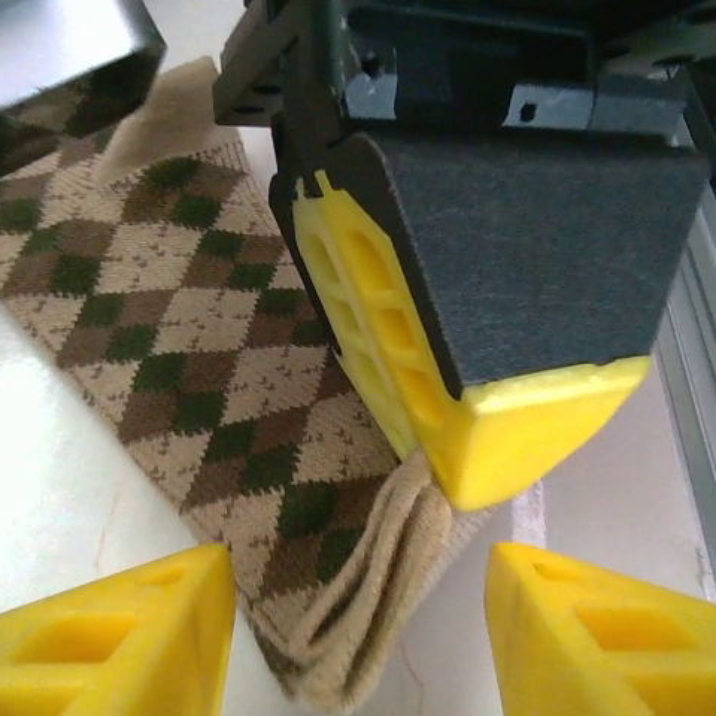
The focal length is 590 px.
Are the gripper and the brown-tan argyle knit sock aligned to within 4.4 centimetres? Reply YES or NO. NO
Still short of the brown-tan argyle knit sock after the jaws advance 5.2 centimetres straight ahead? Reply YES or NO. YES
